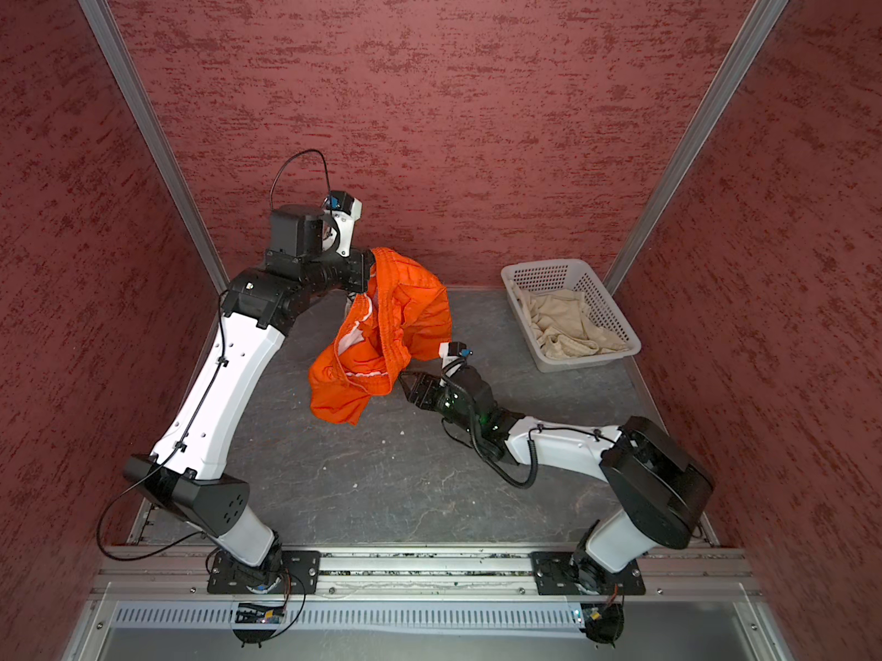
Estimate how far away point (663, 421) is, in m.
1.02
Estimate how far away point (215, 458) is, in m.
0.43
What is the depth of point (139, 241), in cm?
86.5
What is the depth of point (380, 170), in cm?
96.6
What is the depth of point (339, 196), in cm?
58.5
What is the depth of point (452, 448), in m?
0.92
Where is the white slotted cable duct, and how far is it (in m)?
(221, 617), 0.711 m
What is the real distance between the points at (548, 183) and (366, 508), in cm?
87.2
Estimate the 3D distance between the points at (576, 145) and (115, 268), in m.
1.03
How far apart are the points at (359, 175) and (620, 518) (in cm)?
86.1
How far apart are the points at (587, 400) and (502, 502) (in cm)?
35.6
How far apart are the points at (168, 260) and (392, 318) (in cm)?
60.0
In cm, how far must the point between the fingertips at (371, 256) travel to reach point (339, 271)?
12.7
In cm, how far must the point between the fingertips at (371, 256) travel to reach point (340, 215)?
12.8
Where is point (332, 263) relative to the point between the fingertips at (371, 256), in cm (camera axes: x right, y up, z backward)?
-4.9, -3.1, 12.0
